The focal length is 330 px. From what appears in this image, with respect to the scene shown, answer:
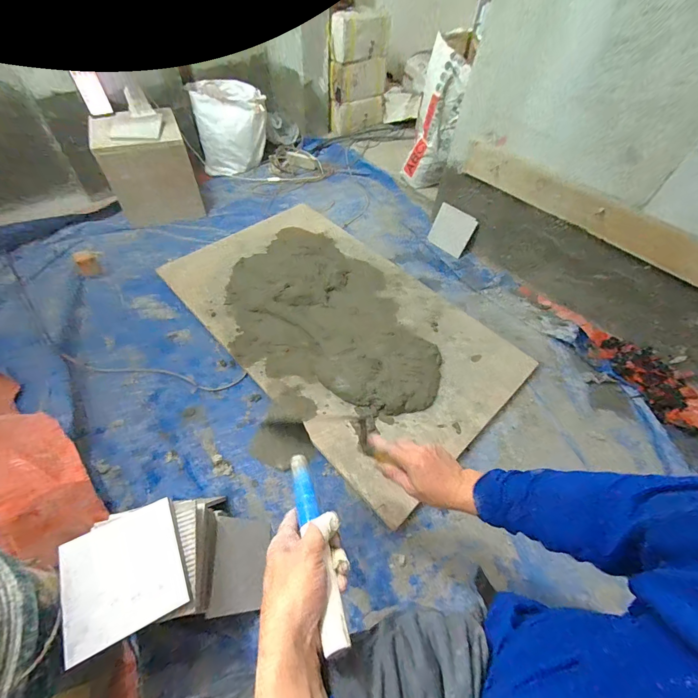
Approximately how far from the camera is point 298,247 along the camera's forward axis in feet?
3.96

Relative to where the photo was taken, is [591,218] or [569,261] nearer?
[591,218]

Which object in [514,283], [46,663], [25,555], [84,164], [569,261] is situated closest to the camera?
[46,663]

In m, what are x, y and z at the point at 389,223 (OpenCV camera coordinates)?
(0.181, -0.565, 1.499)

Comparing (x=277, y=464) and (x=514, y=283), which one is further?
(x=514, y=283)

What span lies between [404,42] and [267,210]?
1.38 m

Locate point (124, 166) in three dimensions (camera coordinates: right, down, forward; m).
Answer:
(-0.790, -0.640, 1.172)

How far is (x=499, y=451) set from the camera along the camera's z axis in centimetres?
85.8

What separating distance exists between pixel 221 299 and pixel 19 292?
660mm

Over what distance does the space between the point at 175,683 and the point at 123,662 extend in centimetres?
10.8

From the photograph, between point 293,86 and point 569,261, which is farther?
point 293,86

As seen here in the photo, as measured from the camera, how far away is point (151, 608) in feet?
1.50

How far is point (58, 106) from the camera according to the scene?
49.41 inches

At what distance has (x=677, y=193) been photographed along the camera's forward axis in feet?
2.67

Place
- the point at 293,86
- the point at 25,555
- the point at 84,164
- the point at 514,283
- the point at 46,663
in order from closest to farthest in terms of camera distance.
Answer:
the point at 46,663 < the point at 25,555 < the point at 514,283 < the point at 84,164 < the point at 293,86

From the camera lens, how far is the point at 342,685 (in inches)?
11.56

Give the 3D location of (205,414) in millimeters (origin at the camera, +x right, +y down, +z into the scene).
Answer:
(-383, 175, 889)

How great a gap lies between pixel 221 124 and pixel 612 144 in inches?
58.81

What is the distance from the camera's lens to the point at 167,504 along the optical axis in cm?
52.8

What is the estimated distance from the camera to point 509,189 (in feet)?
3.63

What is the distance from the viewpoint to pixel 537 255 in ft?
3.81

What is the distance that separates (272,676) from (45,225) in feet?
5.40

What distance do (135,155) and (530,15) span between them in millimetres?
1262
